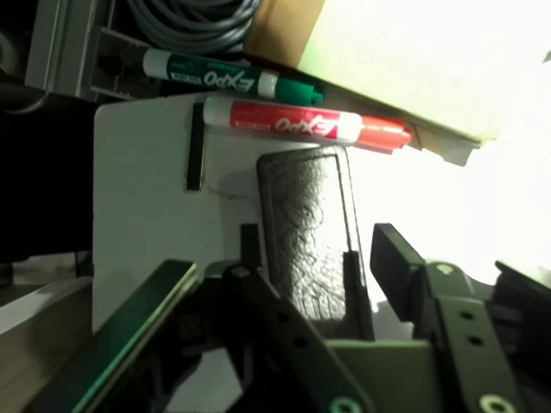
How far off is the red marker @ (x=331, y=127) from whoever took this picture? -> 23.6 cm
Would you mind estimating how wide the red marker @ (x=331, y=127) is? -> 1.6 cm
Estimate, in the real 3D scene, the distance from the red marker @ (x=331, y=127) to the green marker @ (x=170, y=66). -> 11.1 cm
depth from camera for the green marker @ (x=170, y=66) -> 26.9 cm
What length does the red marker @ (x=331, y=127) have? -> 12.1 cm
